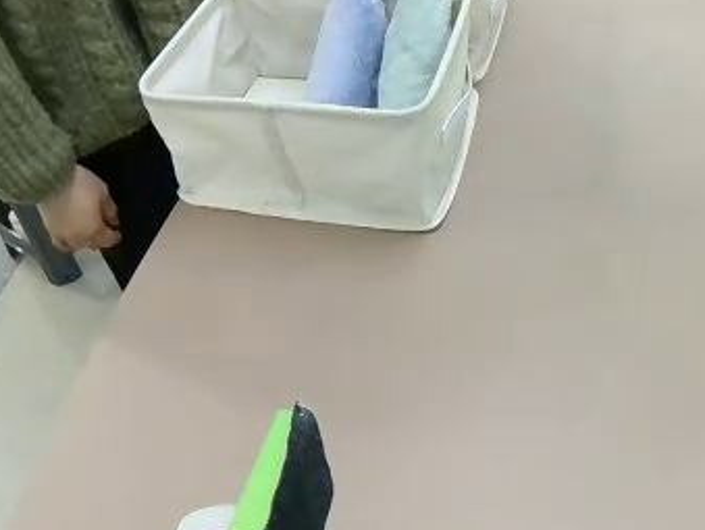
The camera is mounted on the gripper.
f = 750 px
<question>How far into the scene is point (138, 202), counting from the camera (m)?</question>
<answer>Roughly 0.891m</answer>
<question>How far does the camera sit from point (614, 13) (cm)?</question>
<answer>Roughly 88.0cm</answer>
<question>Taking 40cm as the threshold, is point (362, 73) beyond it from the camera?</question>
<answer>Yes</answer>
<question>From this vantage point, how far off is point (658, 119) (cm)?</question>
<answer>Roughly 74.9cm</answer>
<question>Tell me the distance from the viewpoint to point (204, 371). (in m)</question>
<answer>Roughly 0.633m</answer>
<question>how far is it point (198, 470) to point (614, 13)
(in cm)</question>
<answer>Roughly 72.9cm</answer>
